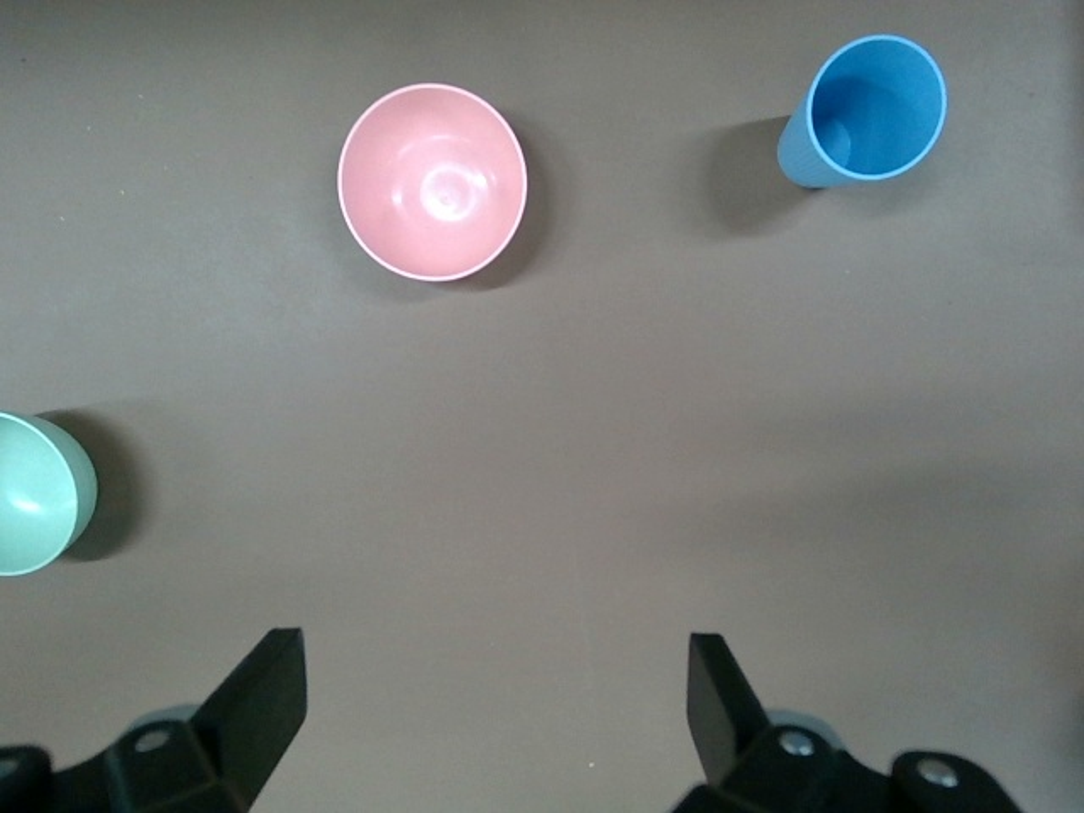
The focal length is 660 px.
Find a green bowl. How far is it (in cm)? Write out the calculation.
Position in the image: (46, 473)
Edges: (49, 424), (49, 563)
Size in the image = 563 - 424 = 139 px
True size: about 11.7 cm
Depth = focal length * true size / size in the image = 660 * 11.7 / 139 = 55.6 cm
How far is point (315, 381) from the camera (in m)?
0.55
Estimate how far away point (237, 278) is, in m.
0.54
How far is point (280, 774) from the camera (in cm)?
60.2
